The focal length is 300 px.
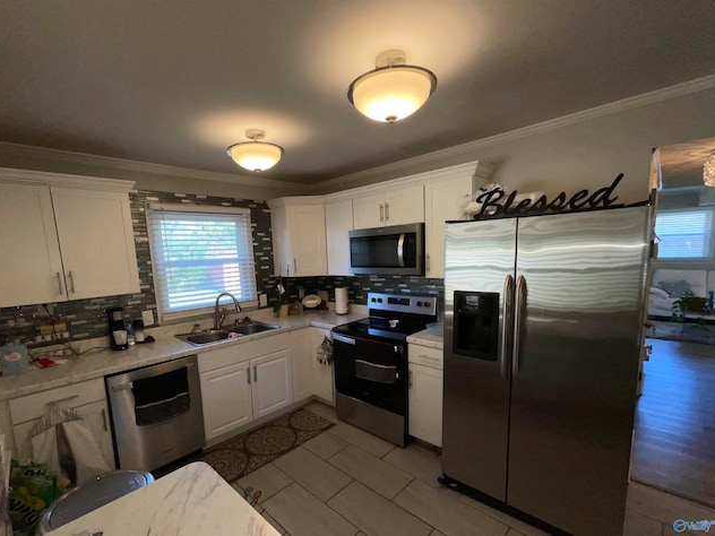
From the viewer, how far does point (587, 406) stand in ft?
4.97

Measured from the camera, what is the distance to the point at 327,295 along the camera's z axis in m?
3.78

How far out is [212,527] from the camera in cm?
80

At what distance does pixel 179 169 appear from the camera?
2853mm

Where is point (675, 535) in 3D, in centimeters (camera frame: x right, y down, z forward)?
(175, 147, 165)

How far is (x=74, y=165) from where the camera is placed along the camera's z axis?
2360mm

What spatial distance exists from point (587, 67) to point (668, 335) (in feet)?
21.1

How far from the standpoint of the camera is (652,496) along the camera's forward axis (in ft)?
6.27

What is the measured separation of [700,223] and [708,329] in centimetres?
200

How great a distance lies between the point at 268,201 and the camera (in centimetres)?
346

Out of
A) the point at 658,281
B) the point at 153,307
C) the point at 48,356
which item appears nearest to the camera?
the point at 48,356

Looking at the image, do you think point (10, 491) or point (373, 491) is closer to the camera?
point (10, 491)

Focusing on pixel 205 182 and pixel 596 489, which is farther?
pixel 205 182

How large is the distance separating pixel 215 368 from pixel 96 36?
218 centimetres

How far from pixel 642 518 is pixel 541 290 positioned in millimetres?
1508

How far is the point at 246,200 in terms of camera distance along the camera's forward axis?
11.0ft

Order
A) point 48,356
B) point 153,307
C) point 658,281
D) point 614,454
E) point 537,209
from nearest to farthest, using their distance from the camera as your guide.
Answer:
point 614,454 < point 537,209 < point 48,356 < point 153,307 < point 658,281

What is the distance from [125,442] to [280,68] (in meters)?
2.55

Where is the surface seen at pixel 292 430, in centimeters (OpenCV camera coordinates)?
(-60, 149, 274)

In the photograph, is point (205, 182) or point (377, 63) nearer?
point (377, 63)

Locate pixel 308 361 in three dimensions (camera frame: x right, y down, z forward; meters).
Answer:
(-0.52, 0.98, 3.14)

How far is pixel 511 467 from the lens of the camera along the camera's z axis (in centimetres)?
176

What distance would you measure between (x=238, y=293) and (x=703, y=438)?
173 inches
